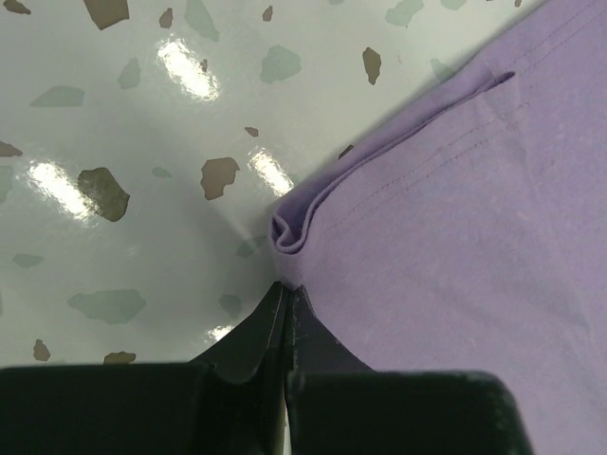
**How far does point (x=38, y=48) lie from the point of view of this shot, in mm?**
It's roughly 111 millimeters from the lens.

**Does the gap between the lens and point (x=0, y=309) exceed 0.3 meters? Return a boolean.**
false

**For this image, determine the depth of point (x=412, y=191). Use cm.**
That's 15.7 centimeters.

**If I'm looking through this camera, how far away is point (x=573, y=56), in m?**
About 0.164 meters from the camera.

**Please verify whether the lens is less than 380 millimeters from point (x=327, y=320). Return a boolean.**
true

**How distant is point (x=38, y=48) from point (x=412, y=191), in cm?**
About 13.9 centimeters apart.

